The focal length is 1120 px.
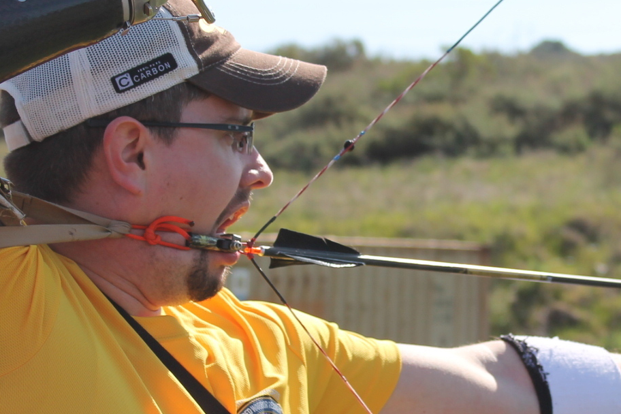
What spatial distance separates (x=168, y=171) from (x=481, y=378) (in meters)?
0.84

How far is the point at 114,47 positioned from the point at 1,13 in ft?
1.09

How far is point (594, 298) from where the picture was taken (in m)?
21.9

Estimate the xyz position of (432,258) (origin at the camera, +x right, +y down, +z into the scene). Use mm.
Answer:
(1310, 553, 12090)

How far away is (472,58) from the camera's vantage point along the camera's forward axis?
41.2 m

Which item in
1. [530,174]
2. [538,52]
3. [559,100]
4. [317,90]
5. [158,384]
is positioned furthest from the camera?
[538,52]

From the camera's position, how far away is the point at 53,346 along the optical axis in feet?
5.16

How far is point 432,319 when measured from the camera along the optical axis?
40.4ft

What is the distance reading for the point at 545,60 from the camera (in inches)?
1895

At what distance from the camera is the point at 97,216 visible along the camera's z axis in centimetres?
184

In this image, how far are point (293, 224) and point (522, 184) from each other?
9.35 m

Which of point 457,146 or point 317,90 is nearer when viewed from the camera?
point 317,90

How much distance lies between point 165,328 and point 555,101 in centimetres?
3645

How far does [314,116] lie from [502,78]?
827 centimetres

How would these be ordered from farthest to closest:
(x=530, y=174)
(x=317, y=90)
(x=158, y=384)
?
(x=530, y=174)
(x=317, y=90)
(x=158, y=384)

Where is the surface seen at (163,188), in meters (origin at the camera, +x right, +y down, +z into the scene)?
(-0.24, -0.03, 1.87)

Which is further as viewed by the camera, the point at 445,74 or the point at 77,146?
the point at 445,74

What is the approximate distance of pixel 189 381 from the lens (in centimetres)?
179

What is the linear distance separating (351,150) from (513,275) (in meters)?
0.42

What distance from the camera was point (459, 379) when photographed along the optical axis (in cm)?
229

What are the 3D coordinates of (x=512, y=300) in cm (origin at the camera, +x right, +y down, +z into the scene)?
(392, 182, 2161)

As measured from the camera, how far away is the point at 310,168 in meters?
33.2
